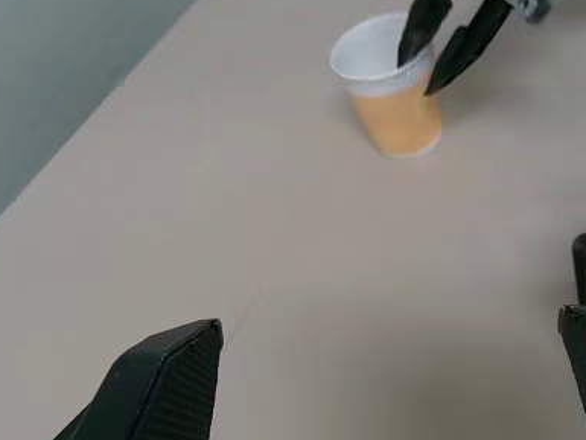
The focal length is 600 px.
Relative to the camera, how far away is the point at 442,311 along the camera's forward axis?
0.34 meters

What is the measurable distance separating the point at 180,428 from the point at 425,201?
1.110 feet

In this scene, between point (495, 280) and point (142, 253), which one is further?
point (142, 253)

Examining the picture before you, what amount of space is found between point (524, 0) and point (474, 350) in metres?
0.18

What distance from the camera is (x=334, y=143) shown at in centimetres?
47.8

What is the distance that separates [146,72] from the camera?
742mm

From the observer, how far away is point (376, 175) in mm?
434

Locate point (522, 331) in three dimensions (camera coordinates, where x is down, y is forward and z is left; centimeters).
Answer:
(5.9, 30.9, -12.2)

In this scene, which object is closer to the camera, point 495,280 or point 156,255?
point 495,280

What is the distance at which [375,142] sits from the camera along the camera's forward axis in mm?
444

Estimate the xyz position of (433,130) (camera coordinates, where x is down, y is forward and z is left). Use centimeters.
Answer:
(-6.4, 42.8, -10.0)

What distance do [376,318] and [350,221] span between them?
0.09m

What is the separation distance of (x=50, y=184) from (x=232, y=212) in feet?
0.88

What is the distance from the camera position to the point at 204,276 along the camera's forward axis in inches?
17.30

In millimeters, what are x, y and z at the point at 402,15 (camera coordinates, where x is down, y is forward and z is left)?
(-135, 404, -73)

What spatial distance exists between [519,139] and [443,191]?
0.204ft

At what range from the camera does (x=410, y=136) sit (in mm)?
422

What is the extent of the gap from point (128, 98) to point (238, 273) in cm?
36.7

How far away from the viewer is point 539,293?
1.049ft

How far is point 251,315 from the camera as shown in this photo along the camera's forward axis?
39.5 centimetres
